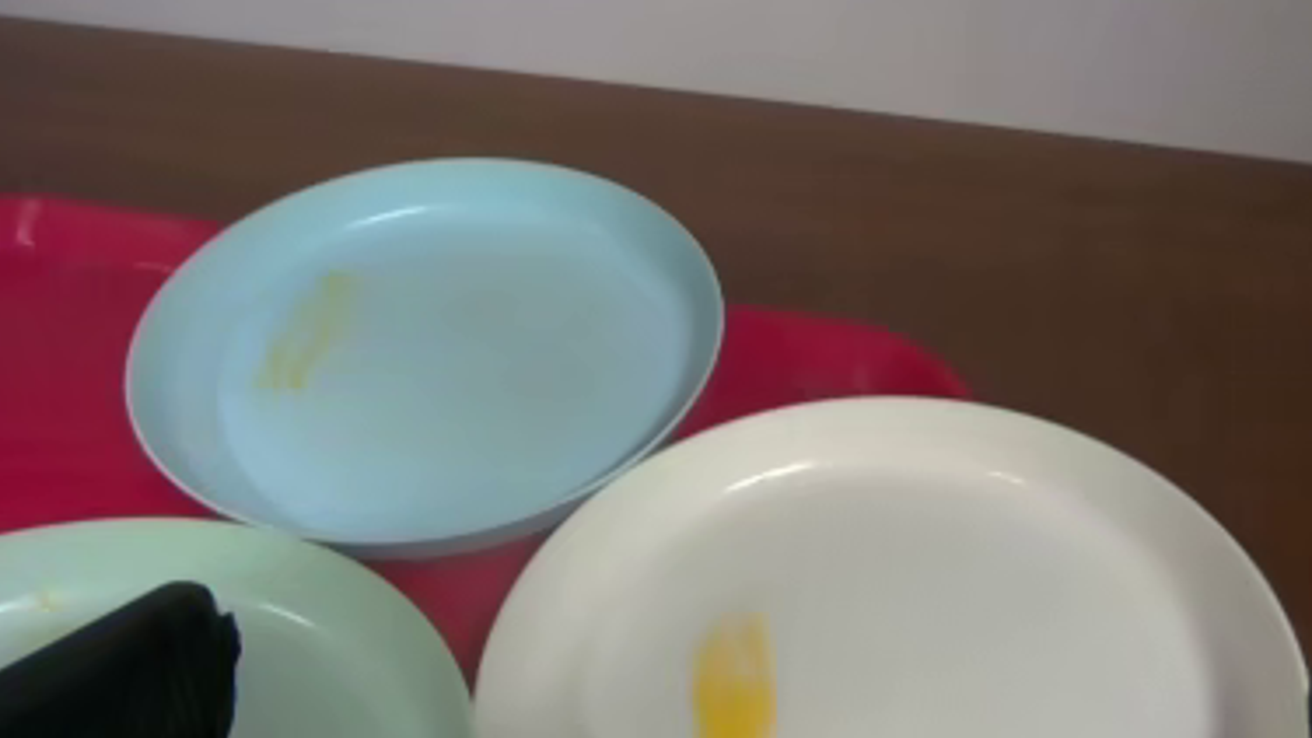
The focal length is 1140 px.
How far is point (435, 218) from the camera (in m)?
0.43
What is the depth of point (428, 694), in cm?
26.1
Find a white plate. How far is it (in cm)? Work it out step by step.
Position in the image: (890, 638)
Endpoints: (495, 631), (1289, 631)
Apparent span = 1289 - 495 = 794 px
Physical span ≈ 18.5 cm
Distance = focal length · physical span / apparent span = 1140 · 18.5 / 794 = 26.6 cm
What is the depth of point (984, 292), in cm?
46.9
